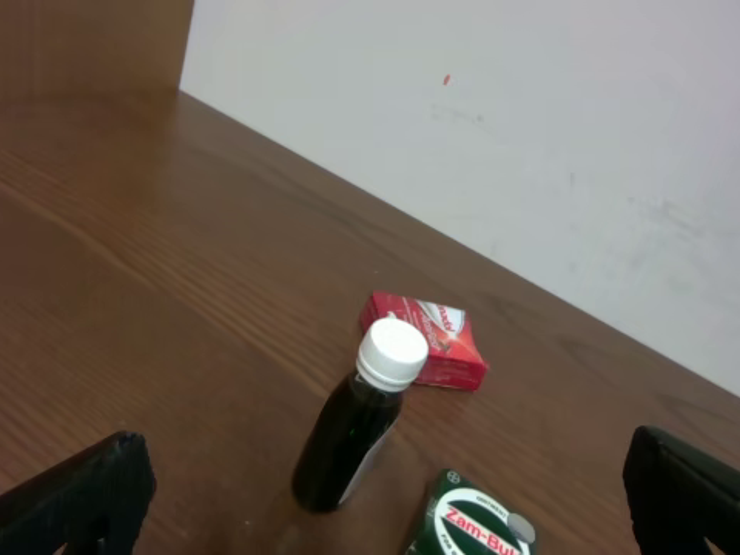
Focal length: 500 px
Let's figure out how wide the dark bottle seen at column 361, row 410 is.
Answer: Around 0.032 meters across.
